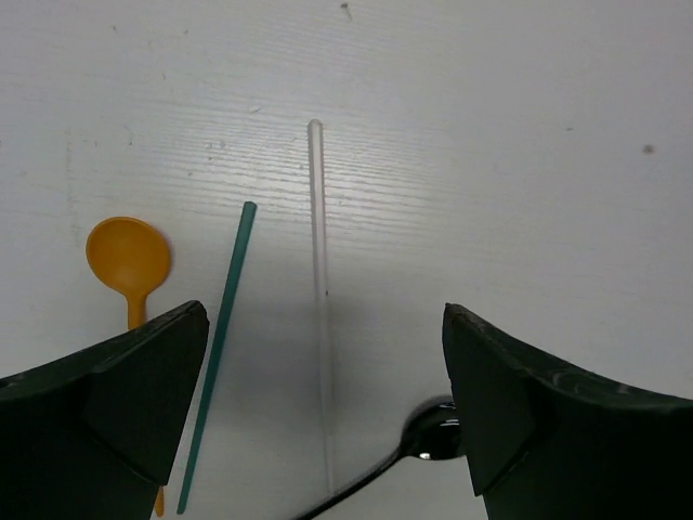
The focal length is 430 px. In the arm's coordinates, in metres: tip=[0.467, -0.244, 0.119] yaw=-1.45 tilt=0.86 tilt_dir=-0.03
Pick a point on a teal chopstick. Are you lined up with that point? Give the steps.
Teal chopstick: at (249, 208)
Going straight down, the gripper lands at: (302, 286)
Offset right in the image ~ -0.030 m
Offset up in the image ~ 0.044 m
Image right, in the arm's axes = (cos(yaw), sin(yaw)) = (cos(-1.45), sin(-1.45)) = (0.121, -0.993)
Image up, in the arm's axes = (-sin(yaw), cos(yaw)) = (0.993, 0.121)
Move = offset right * image right + offset up * image up = -0.030 * (0.121, -0.993) + 0.044 * (0.993, 0.121) = (0.040, 0.035) m
New position = tip + move = (0.467, -0.244) + (0.040, 0.035) = (0.507, -0.209) m
Distance to move = sqrt(0.040**2 + 0.035**2) = 0.053 m
Lined up (within 0.02 m)? 0.053 >= 0.02, so no
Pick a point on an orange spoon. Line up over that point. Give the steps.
Orange spoon: at (128, 257)
Going straight down, the gripper lands at: (302, 286)
Offset right in the image ~ -0.094 m
Offset up in the image ~ 0.017 m
Image right, in the arm's axes = (cos(yaw), sin(yaw)) = (cos(-1.45), sin(-1.45)) = (0.121, -0.993)
Image up, in the arm's axes = (-sin(yaw), cos(yaw)) = (0.993, 0.121)
Move = offset right * image right + offset up * image up = -0.094 * (0.121, -0.993) + 0.017 * (0.993, 0.121) = (0.006, 0.095) m
New position = tip + move = (0.467, -0.244) + (0.006, 0.095) = (0.473, -0.149) m
Distance to move = sqrt(0.006**2 + 0.095**2) = 0.095 m
Already lined up (within 0.02 m)? 0.095 >= 0.02, so no
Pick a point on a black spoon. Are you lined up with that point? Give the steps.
Black spoon: at (431, 438)
Going straight down, the gripper lands at: (302, 286)
Offset right in the image ~ 0.076 m
Offset up in the image ~ -0.091 m
Image right, in the arm's axes = (cos(yaw), sin(yaw)) = (cos(-1.45), sin(-1.45)) = (0.121, -0.993)
Image up, in the arm's axes = (-sin(yaw), cos(yaw)) = (0.993, 0.121)
Move = offset right * image right + offset up * image up = 0.076 * (0.121, -0.993) + (-0.091) * (0.993, 0.121) = (-0.081, -0.086) m
New position = tip + move = (0.467, -0.244) + (-0.081, -0.086) = (0.386, -0.330) m
Distance to move = sqrt((-0.081)**2 + (-0.086)**2) = 0.118 m
Lined up (within 0.02 m)? 0.118 >= 0.02, so no
